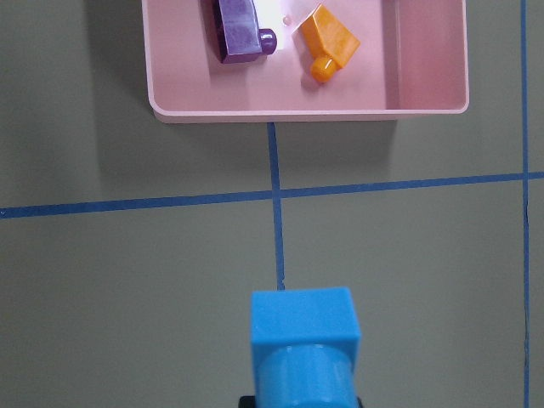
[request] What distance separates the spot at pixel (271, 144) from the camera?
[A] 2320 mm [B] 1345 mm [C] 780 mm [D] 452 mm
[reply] [D]
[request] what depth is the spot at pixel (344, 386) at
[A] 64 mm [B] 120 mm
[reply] [B]
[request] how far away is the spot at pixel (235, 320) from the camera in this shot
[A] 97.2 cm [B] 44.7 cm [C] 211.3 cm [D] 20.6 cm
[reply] [B]
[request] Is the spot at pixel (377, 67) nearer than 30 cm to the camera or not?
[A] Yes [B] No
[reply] [B]
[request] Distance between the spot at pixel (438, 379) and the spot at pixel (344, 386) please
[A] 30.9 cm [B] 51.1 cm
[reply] [B]
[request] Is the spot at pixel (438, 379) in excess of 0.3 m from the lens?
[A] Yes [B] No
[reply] [A]
